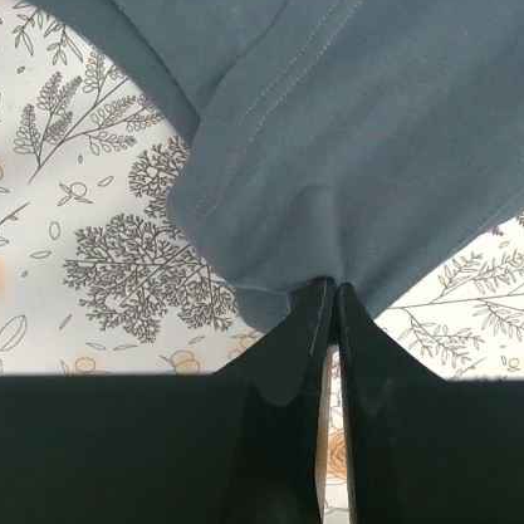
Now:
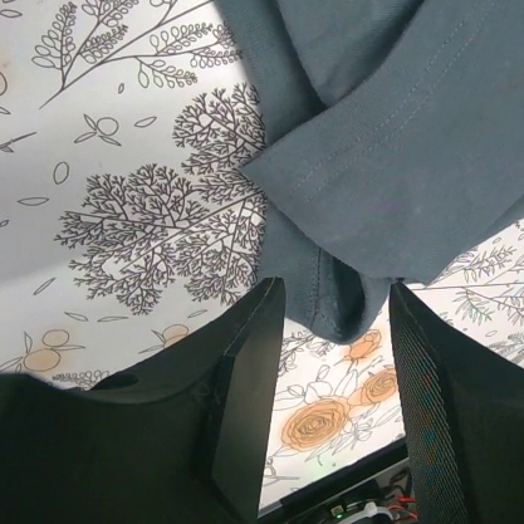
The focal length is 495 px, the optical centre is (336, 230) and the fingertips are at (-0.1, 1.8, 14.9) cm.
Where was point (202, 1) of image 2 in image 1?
[122, 80]
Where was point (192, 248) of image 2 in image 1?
[174, 281]
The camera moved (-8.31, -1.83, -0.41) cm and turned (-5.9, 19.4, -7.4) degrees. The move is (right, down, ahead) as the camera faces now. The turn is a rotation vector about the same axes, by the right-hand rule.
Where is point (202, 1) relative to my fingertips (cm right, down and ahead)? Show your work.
In image 1: (122, 80)
Lens distortion: small
With the camera's turn undone = (122, 80) rotated by (5.9, -19.4, 7.4) degrees = (-105, -72)
Shift in x = -105 - 202 = -307 px
Pixels from centre = -105 - 336 = -441 px
Depth = (focal length × move right - pixels from centre × move ahead) / shift = (495 × (-8.31) - (-441) × (-0.41)) / (-307) = (-4113.45 - 180.81) / (-307) = -4294.26 / (-307) = 14.0 cm
Right of the camera = (x - centre x) × depth / focal length = (202 - 336) × 14.0 / 495 = -3.8 cm
Down from the camera = (y - centre y) × depth / focal length = (1 - 230) × 14.0 / 495 = -6.5 cm
Offset = (right, down, depth) - fingertips = (-3.8, -6.5, 14.0) - (-0.1, 1.8, 14.9) = (-3.7, -8.3, -0.9) cm
If I closed now, would that point be between the fingertips? no
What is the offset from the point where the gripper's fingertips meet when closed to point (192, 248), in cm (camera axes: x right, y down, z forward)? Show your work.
In image 1: (174, 281)
Lens distortion: small
With the camera's turn undone = (174, 281) rotated by (5.9, -19.4, 7.4) degrees = (-46, 197)
Shift in x = -46 - 192 = -238 px
Pixels from centre = -46 - 336 = -382 px
Depth = (focal length × move right - pixels from centre × move ahead) / shift = (495 × (-8.31) - (-382) × (-0.41)) / (-238) = (-4113.45 - 156.62) / (-238) = -4270.07 / (-238) = 17.9 cm
Right of the camera = (x - centre x) × depth / focal length = (192 - 336) × 17.9 / 495 = -5.2 cm
Down from the camera = (y - centre y) × depth / focal length = (248 - 230) × 17.9 / 495 = 0.7 cm
Offset = (right, down, depth) - fingertips = (-5.2, 0.7, 17.9) - (-0.1, 1.8, 14.9) = (-5.1, -1.1, 3.0) cm
If I closed now, would that point be between the fingertips? no
